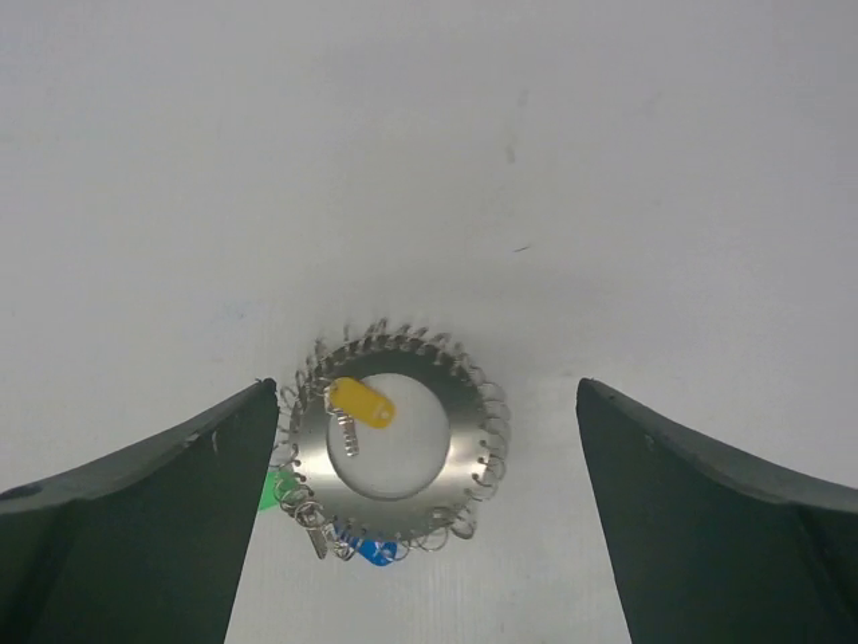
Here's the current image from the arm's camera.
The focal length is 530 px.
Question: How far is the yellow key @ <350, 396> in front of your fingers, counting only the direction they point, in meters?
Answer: Approx. 0.122 meters

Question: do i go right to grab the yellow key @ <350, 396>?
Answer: No

